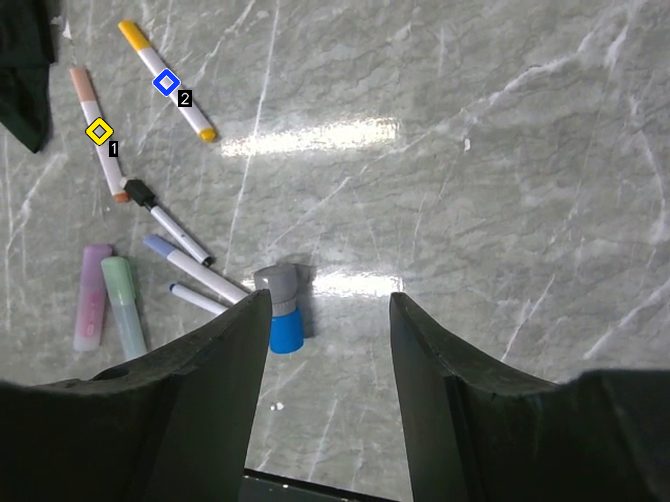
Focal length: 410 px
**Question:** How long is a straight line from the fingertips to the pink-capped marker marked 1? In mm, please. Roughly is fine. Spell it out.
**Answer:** Three hundred twenty-seven millimetres

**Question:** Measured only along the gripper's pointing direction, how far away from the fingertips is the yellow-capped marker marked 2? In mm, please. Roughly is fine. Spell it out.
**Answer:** Two hundred twenty-nine millimetres

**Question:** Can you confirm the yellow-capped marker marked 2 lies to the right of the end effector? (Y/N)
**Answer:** N

